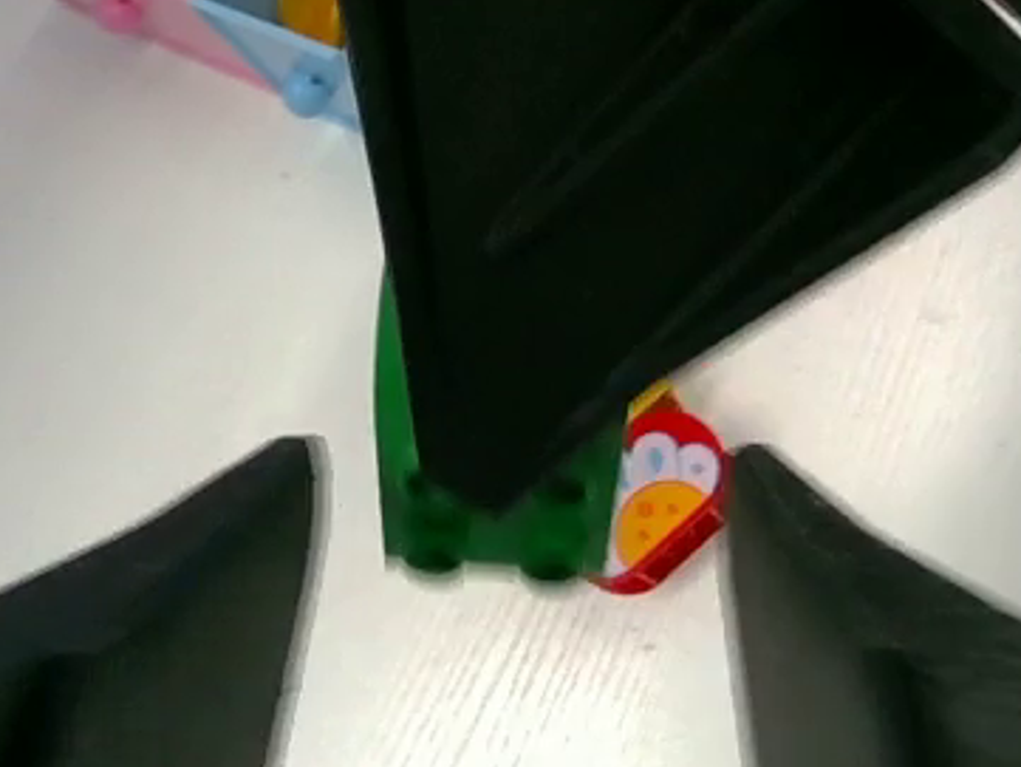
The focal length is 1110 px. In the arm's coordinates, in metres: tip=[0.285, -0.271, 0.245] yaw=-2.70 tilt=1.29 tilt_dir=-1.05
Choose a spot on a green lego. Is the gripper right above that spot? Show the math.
Green lego: at (550, 536)
Spot straight below the gripper: (514, 464)
Offset right in the picture ≈ 0.004 m
Offset up in the picture ≈ -0.008 m
Picture right, in the arm's axes = (cos(yaw), sin(yaw)) = (cos(-2.70), sin(-2.70)) = (-0.904, -0.427)
Picture up, in the arm's axes = (-sin(yaw), cos(yaw)) = (0.427, -0.904)
Move = offset right × picture right + offset up × picture up = 0.004 × (-0.904, -0.427) + (-0.008) × (0.427, -0.904) = (-0.007, 0.006) m
Goal = tip + move = (0.285, -0.271) + (-0.007, 0.006) = (0.278, -0.265) m
Distance to move = √((-0.007)² + 0.006²) = 0.009 m
Lined up (within 0.02 m)? 0.009 < 0.02, so yes
